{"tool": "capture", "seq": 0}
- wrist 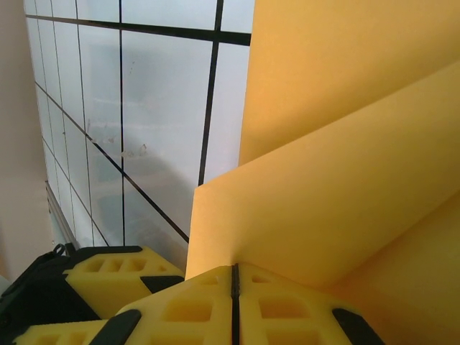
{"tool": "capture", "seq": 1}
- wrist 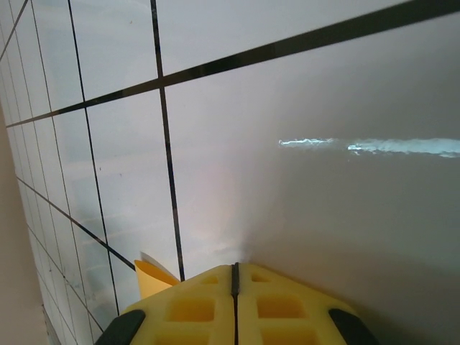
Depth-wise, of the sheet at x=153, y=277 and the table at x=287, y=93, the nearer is the table.
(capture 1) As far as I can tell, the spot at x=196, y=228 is 11.2 cm from the camera.
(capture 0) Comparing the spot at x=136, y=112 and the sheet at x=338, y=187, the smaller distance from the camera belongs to the sheet at x=338, y=187.
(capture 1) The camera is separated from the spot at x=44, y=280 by 53.8 cm.
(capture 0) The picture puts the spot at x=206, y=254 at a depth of 10.4 cm.
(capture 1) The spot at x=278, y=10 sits 6.8 cm from the camera.
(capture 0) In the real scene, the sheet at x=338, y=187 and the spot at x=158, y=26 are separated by 12.2 cm, point to point.
